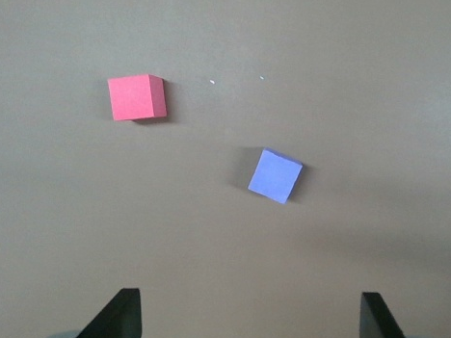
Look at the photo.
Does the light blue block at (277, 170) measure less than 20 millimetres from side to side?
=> nope
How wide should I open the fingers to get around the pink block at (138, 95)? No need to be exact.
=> 73 millimetres
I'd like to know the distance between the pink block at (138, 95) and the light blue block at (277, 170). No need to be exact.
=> 221 millimetres
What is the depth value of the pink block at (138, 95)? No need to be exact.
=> 521 millimetres
